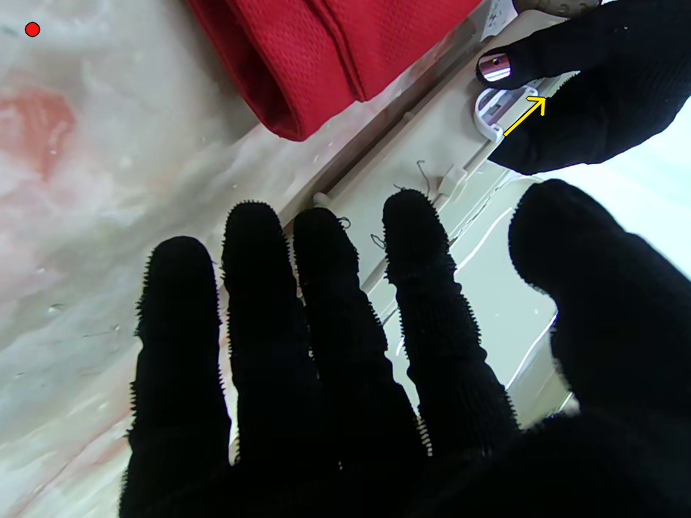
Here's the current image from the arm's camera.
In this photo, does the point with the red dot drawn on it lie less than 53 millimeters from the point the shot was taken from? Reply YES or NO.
NO
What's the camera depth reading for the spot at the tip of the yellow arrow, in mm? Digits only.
212
